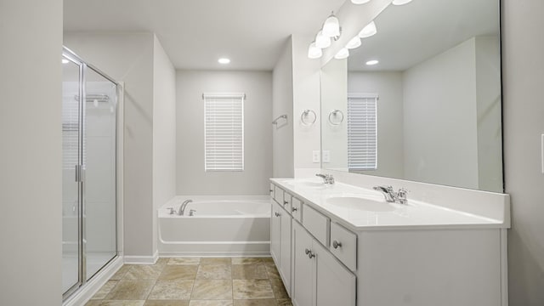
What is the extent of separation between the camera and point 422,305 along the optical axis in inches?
38.3

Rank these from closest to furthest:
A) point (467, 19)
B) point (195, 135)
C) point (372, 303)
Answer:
point (372, 303) → point (467, 19) → point (195, 135)

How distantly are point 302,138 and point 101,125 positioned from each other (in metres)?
1.98

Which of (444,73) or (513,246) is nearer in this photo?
(513,246)

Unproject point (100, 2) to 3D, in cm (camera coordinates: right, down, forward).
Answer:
(-149, -131, 242)

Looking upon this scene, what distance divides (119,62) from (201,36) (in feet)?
2.99

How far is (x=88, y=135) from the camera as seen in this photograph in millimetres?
2449

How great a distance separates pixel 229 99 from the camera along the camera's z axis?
168 inches

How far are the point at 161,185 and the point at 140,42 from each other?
1.63 m

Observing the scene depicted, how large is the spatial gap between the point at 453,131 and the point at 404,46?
0.66 metres

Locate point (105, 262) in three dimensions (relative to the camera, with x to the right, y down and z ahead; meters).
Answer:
(-1.58, 1.04, 2.65)

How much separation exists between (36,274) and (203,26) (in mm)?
2481

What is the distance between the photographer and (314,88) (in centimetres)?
297

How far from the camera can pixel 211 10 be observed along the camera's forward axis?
2537mm

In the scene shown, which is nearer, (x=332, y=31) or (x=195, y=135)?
(x=332, y=31)

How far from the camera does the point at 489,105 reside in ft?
3.56

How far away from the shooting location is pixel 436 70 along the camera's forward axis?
4.52ft

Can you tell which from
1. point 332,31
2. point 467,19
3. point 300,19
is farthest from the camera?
point 300,19

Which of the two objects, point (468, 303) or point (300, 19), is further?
point (300, 19)

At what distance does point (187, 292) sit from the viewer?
2.29 metres

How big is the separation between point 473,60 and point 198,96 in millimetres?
3674

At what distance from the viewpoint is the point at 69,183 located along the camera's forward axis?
2178mm

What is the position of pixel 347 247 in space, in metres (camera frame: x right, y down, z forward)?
(0.29, 0.36, 1.05)
